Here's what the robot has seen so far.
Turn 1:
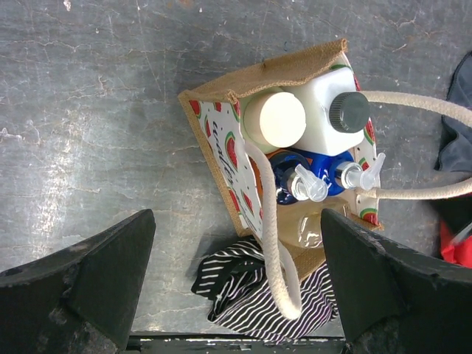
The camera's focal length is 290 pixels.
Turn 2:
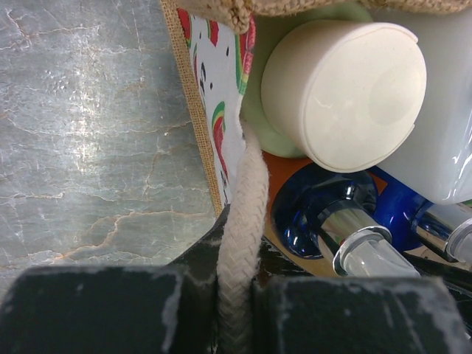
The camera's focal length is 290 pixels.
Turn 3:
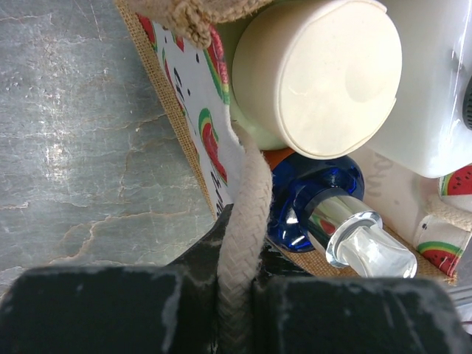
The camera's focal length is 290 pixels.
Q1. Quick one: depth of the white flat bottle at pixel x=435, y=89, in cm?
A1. 9.8 centimeters.

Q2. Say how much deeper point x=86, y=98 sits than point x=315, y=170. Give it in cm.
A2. 7.0 centimeters.

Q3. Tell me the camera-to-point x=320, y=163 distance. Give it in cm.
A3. 12.8 centimeters.

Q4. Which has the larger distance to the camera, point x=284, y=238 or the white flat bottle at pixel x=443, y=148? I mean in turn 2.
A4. Point x=284, y=238.

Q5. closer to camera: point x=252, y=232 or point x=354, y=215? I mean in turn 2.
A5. Point x=252, y=232.

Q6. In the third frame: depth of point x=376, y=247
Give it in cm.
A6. 10.4 centimeters.

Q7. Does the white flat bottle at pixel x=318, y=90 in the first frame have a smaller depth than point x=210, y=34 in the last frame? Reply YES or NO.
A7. NO.

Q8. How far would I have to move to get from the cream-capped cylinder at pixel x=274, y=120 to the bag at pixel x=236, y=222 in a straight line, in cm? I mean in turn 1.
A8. 21.7 centimeters.

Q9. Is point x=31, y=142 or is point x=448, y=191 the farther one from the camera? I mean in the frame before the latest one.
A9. Point x=31, y=142.

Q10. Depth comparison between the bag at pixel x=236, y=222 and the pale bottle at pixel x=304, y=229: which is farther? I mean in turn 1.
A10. The bag.

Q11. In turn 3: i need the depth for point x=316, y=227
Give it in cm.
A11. 12.0 centimeters.

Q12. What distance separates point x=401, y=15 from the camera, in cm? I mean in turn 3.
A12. 9.6 centimeters.

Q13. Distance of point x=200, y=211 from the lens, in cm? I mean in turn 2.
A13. 28.2 centimeters.

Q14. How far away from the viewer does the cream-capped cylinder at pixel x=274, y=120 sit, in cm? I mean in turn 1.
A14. 24.4 centimeters.

